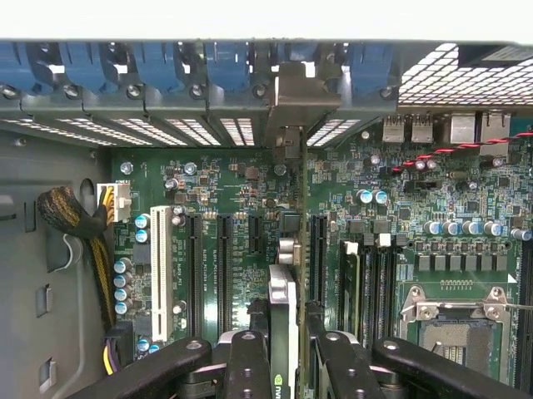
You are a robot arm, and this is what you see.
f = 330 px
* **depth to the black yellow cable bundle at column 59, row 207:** 14.7 centimetres
